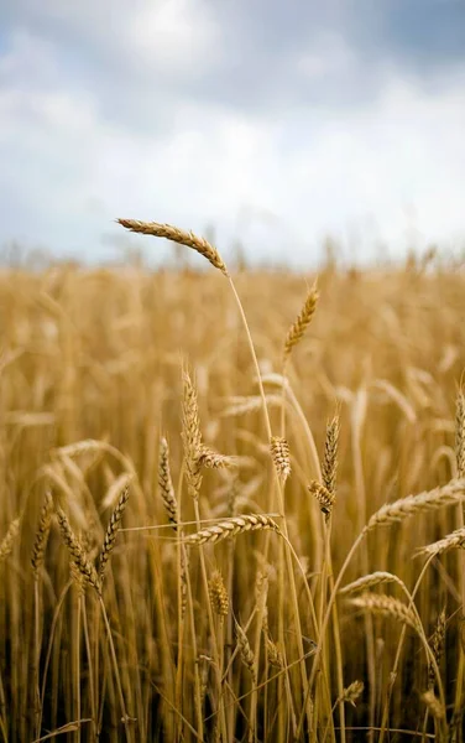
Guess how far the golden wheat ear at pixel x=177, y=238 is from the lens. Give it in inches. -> 28.0 in
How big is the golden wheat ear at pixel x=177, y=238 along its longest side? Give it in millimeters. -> 85 mm
